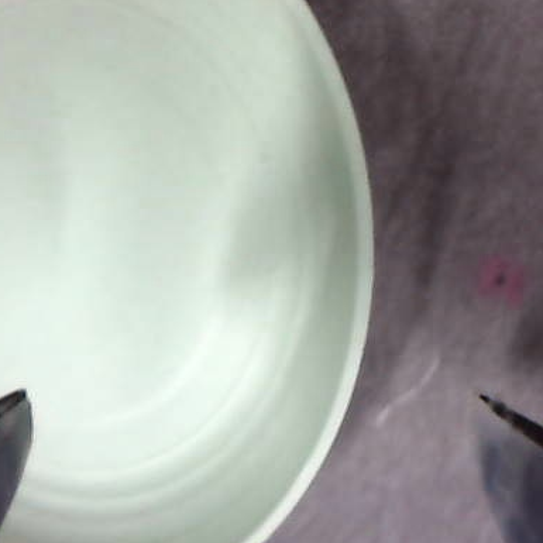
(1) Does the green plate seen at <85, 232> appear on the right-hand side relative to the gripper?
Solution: nope
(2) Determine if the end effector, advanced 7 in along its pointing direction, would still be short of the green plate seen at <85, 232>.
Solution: nope
